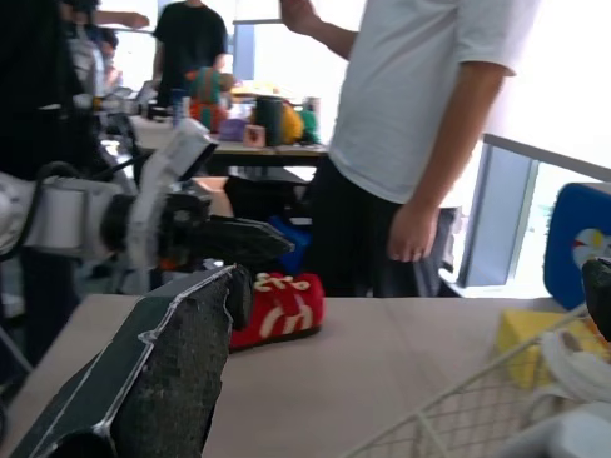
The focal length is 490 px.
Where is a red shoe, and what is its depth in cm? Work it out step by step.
Pixel: (288, 304)
Edge pixels: (276, 273), (276, 342)
Size in pixels = 342 − 273 = 69 px
Physical size ≈ 8.1 cm
Distance = focal length × physical size ÷ size in pixels = 490 × 8.1 ÷ 69 = 57.5 cm
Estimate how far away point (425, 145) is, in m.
0.975
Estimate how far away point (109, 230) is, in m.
0.393
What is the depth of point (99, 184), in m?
0.403
